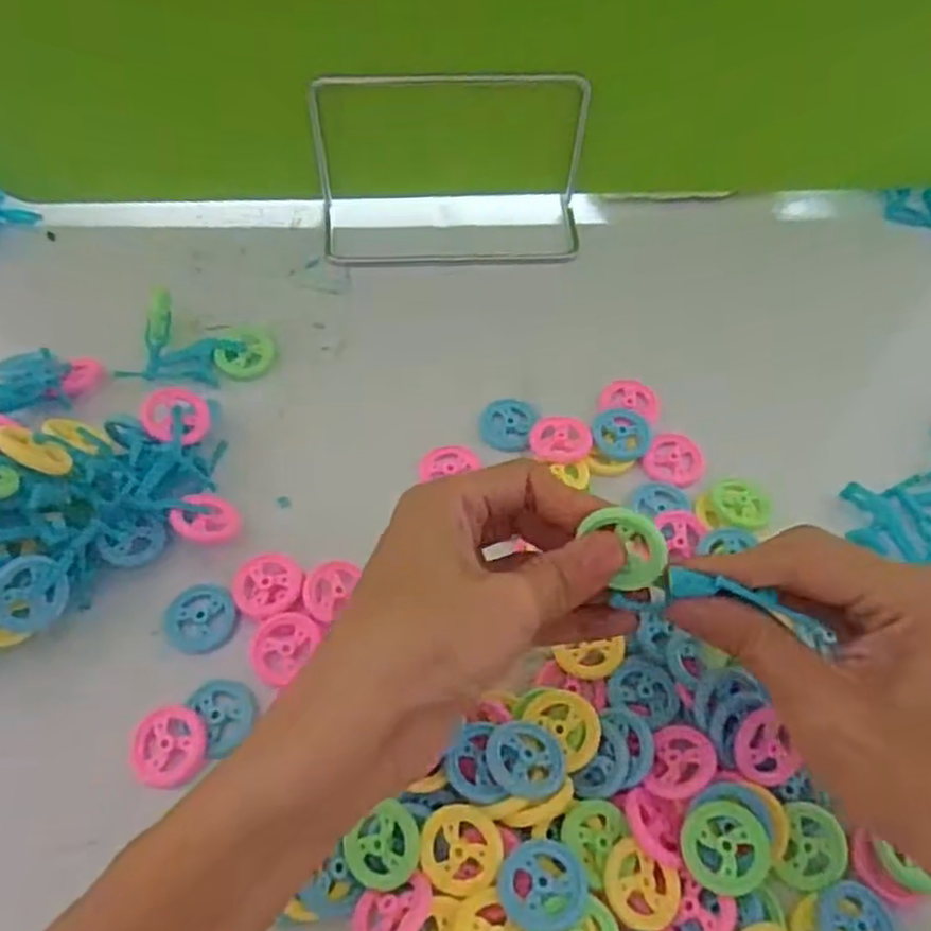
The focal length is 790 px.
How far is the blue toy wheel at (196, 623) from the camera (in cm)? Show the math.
Opposite edges: (163, 620), (238, 620)
Actual size ≈ 3.2 cm
Size in pixels = 238 - 163 = 75 px
Depth = focal length × actual size / size in pixels = 790 × 3.2 / 75 = 33.7 cm
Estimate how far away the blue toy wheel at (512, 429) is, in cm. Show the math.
Opposite edges: (479, 420), (536, 420)
Actual size ≈ 2.9 cm
Size in pixels = 536 - 479 = 57 px
Depth = focal length × actual size / size in pixels = 790 × 2.9 / 57 = 40.2 cm
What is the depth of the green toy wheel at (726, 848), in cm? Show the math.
Opposite edges: (726, 800), (726, 896)
Actual size ≈ 3.4 cm
Size in pixels = 896 - 800 = 96 px
Depth = focal length × actual size / size in pixels = 790 × 3.4 / 96 = 28.0 cm
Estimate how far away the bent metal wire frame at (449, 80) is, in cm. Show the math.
Opposite edges: (315, 163), (581, 163)
Actual size ≈ 14.9 cm
Size in pixels = 581 - 315 = 266 px
Depth = focal length × actual size / size in pixels = 790 × 14.9 / 266 = 44.3 cm
